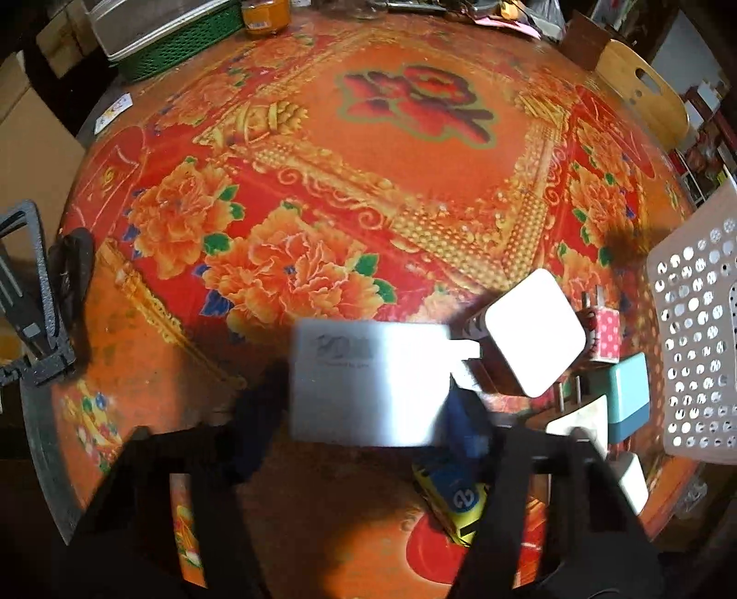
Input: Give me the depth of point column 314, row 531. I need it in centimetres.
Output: 11.1 cm
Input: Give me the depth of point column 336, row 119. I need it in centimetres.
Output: 18.8 cm
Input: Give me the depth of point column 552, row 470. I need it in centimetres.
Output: 5.5 cm
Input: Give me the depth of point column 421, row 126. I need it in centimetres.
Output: 18.7 cm
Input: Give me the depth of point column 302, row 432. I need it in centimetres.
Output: 9.0 cm
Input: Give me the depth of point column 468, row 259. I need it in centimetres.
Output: 15.6 cm
